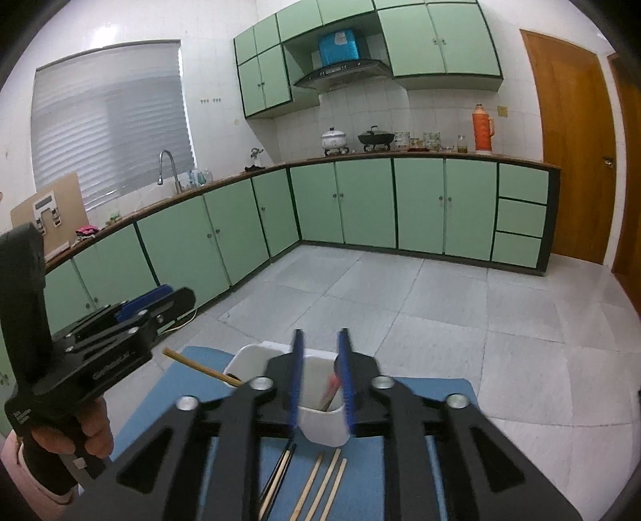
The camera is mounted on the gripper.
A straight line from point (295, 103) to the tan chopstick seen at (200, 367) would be 2.33 m long.
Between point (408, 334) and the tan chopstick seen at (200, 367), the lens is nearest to the tan chopstick seen at (200, 367).
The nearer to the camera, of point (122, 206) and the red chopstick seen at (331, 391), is the red chopstick seen at (331, 391).
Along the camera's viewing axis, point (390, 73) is 1.48 m out.
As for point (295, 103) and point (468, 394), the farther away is point (295, 103).
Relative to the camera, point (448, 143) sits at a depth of 1.65 m.
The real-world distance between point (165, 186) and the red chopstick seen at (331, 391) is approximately 2.00 m.
